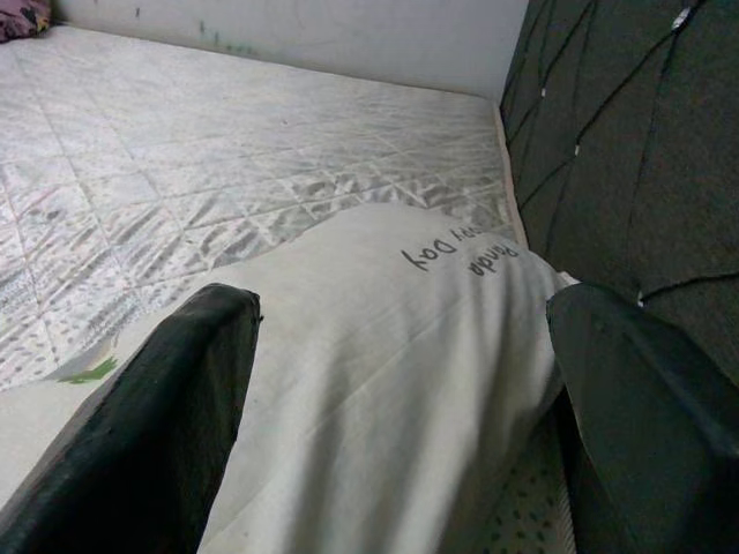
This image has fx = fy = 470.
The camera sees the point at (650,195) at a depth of 0.392 meters.
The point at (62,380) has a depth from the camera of 0.326 meters.
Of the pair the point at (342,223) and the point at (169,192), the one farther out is the point at (169,192).
